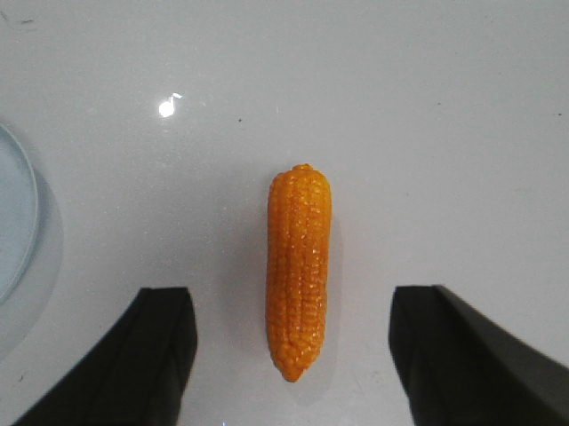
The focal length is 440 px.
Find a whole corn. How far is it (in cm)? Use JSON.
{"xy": [299, 195], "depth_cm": 28.5}
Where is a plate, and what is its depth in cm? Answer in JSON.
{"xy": [19, 188], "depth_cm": 32.6}
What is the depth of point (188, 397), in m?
0.29
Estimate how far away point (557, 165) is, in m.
0.35
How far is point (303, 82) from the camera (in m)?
0.36
